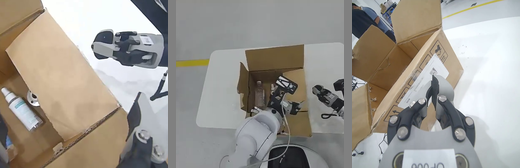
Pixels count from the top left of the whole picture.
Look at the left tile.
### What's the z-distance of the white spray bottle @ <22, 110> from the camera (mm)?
Estimated at 359 mm.

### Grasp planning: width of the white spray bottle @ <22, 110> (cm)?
Just about 4.1 cm.

